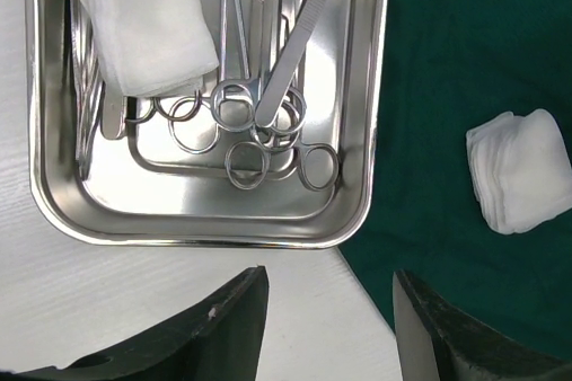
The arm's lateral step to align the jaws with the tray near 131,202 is 4 inches left.
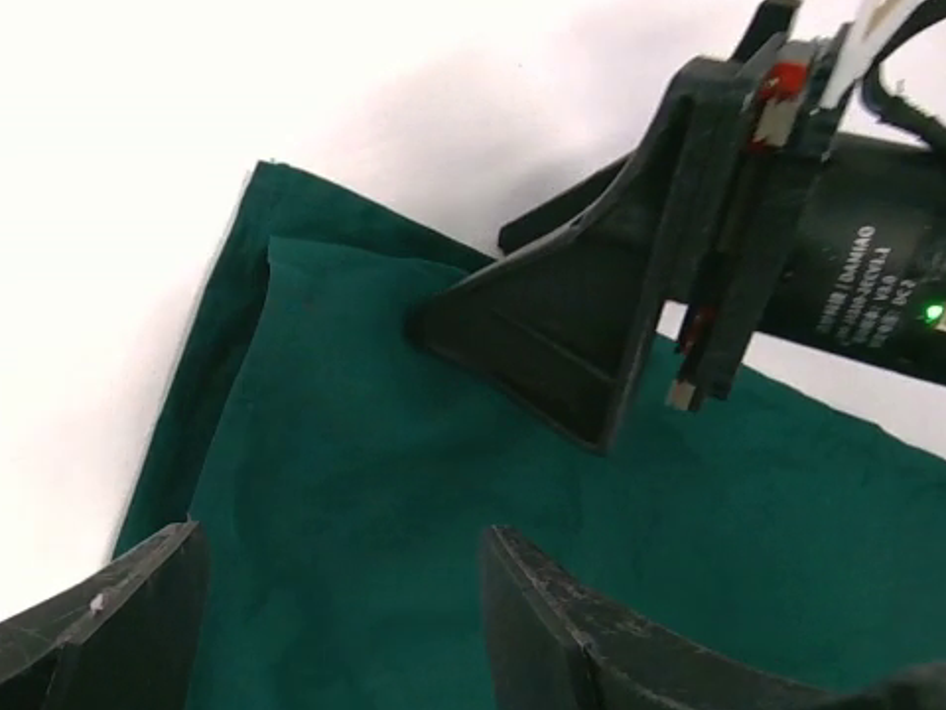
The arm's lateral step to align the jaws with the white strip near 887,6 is 5 inches right.
